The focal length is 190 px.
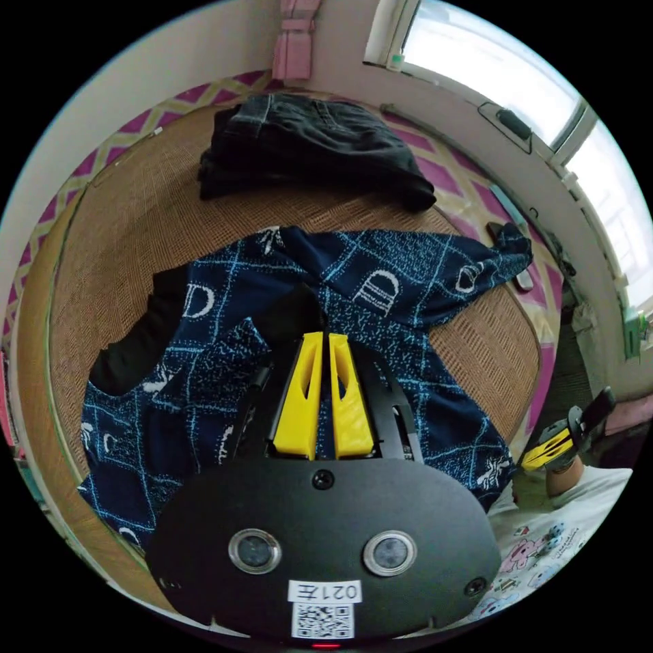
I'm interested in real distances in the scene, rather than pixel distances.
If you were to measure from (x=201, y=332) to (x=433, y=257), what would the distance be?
1.506 ft

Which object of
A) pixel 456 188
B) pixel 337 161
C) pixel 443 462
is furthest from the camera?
pixel 456 188

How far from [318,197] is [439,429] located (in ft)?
1.698

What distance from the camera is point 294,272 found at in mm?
308

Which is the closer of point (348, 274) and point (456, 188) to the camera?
point (348, 274)

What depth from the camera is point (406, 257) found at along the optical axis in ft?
1.137

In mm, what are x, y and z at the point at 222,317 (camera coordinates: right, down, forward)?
(-164, -16, 279)

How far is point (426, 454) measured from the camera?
0.771 ft

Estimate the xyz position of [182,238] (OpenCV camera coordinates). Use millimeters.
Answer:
(-316, -196, 330)

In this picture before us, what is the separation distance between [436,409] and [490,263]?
357 millimetres

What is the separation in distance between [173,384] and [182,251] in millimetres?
268

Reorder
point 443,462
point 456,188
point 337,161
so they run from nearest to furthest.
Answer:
point 443,462 → point 337,161 → point 456,188

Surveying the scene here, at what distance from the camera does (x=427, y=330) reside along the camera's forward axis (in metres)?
0.315

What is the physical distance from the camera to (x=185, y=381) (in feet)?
0.779

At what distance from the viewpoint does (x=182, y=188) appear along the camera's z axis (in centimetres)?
38.0

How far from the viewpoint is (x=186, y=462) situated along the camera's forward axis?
8.13 inches

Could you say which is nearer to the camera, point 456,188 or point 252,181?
point 252,181

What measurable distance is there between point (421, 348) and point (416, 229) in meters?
0.282

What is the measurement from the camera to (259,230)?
13.50 inches

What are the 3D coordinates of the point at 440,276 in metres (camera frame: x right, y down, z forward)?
(0.226, -0.102, 0.338)

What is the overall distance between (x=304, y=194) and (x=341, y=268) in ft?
0.717

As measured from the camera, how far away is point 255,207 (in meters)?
0.360
